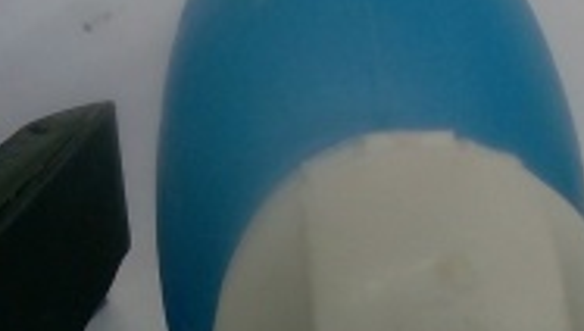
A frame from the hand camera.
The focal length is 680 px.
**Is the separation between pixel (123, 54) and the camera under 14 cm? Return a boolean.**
false

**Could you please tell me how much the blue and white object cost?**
I'm afraid the photo can't show what it cost, so I can't tell.

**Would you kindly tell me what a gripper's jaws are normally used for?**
They are normally used for grasping and holding objects.

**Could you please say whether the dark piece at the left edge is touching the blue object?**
No, there is a visible gap between the dark piece and the blue object.

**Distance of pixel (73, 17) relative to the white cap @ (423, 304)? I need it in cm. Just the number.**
21.5

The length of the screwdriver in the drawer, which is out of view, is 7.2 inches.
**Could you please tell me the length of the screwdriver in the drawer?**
The screwdriver in the drawer is 7.2 inches long.

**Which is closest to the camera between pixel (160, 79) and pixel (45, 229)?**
pixel (45, 229)

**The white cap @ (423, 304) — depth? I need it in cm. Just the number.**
4.7

